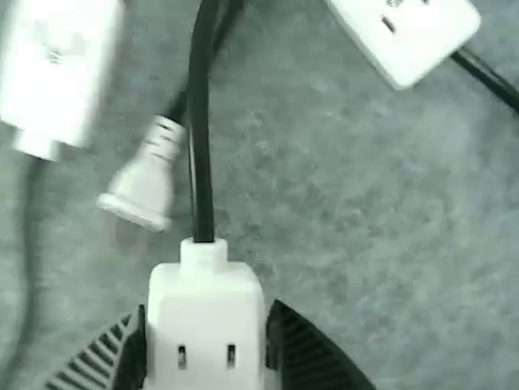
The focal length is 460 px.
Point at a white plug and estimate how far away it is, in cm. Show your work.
Position in the image: (139, 197)
Edges: (129, 221), (177, 124)
Size in the image = √((177 − 129)² + (221 − 124)²) = 108 px
Real size ≈ 4.0 cm
Depth = focal length × real size ÷ size in the image = 460 × 4.0 ÷ 108 = 17.0 cm
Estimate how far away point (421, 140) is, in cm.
17.9
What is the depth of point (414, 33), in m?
0.152
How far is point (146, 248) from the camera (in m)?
0.172
